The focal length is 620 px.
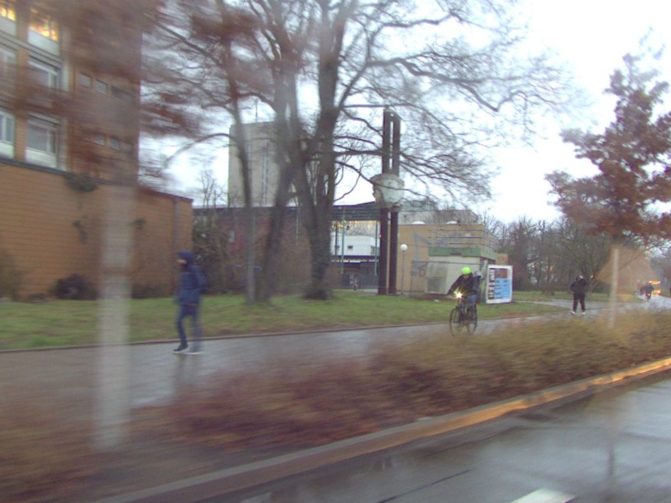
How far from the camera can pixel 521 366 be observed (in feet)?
27.7

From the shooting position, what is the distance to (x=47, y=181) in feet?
74.1

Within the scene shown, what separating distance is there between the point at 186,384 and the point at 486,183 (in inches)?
629

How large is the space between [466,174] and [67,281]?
1518cm

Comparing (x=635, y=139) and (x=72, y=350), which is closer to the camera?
(x=72, y=350)

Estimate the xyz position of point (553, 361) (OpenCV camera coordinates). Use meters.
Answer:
(3.20, 1.58, 9.40)

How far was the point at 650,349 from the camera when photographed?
1268 centimetres

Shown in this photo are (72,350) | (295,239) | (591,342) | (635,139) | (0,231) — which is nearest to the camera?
(72,350)

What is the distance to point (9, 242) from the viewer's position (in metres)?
20.9

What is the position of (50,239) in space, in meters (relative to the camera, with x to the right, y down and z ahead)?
(-10.89, -0.45, 22.70)

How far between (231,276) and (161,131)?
25.5 m

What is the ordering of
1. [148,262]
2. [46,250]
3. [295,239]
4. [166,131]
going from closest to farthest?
[166,131] < [46,250] < [148,262] < [295,239]

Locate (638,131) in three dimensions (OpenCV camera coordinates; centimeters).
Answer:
(606, -231, 1323)

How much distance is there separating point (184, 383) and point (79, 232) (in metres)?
18.3

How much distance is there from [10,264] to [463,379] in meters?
17.4

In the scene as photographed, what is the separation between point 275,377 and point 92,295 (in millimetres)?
18371

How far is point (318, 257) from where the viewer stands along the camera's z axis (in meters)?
24.2

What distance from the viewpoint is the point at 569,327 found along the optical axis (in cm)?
1094

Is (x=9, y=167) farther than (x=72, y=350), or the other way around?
(x=9, y=167)

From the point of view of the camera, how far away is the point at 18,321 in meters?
11.5

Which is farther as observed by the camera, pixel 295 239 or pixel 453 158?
pixel 295 239

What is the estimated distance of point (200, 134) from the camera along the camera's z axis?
4.86 m

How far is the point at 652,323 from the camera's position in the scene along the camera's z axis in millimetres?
14369
